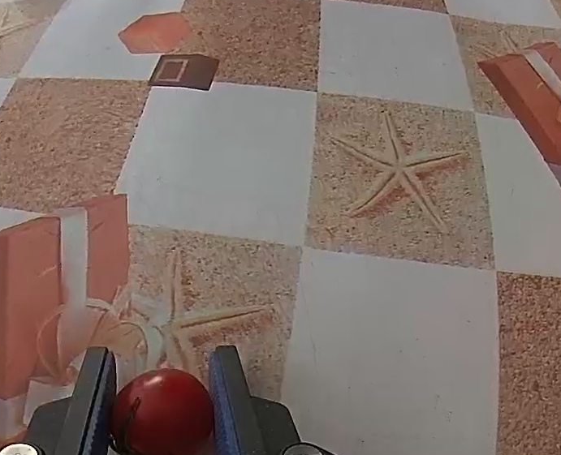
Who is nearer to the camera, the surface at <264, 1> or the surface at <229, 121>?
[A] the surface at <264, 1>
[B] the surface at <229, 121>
B
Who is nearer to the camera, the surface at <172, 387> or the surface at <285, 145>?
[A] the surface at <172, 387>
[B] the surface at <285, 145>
A
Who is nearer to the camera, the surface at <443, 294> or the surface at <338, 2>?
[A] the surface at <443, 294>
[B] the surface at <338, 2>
A
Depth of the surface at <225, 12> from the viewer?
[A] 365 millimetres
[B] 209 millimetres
B
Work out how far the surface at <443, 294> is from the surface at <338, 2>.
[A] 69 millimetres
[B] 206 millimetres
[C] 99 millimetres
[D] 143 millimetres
D
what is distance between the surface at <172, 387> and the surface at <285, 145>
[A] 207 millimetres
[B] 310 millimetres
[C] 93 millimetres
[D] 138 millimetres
C
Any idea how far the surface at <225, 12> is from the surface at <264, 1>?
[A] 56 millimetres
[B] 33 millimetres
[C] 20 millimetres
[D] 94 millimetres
C
